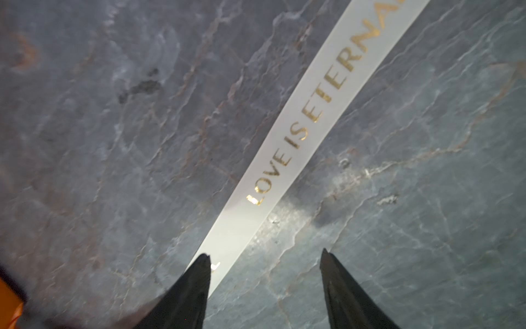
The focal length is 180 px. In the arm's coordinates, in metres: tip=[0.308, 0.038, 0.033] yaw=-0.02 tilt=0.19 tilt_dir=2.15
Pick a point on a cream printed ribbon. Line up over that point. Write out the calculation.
Cream printed ribbon: pixel (369, 29)
Where the gripper would land: (267, 233)
Gap right in the image ≈ 0.044 m
Gap up in the image ≈ 0.102 m
Image right, in the arm's axes = (cos(yaw), sin(yaw)) = (cos(-0.02), sin(-0.02)) = (1.000, -0.020)
Image up, in the arm's axes = (-sin(yaw), cos(yaw)) = (0.020, 1.000)
Move = gap right × image right + gap up × image up = 0.044 × (1.000, -0.020) + 0.102 × (0.020, 1.000) = (0.046, 0.101) m
Target = tip + move = (0.308, 0.038) + (0.046, 0.101) = (0.354, 0.139) m
Length of the move = √(0.046² + 0.101²) = 0.111 m
Lined up already (within 0.02 m)? 0.111 ≥ 0.02, so no
